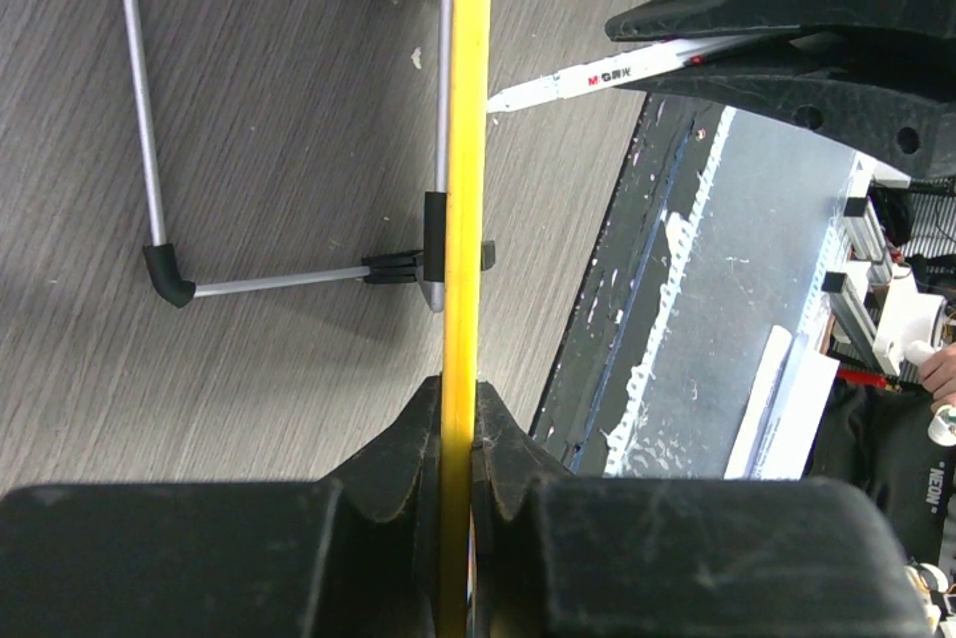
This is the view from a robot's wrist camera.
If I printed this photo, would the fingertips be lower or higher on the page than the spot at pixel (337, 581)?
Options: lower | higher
higher
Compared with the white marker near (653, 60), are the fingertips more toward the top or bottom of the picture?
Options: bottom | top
bottom
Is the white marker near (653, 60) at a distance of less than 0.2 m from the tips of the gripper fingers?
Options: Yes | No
Yes
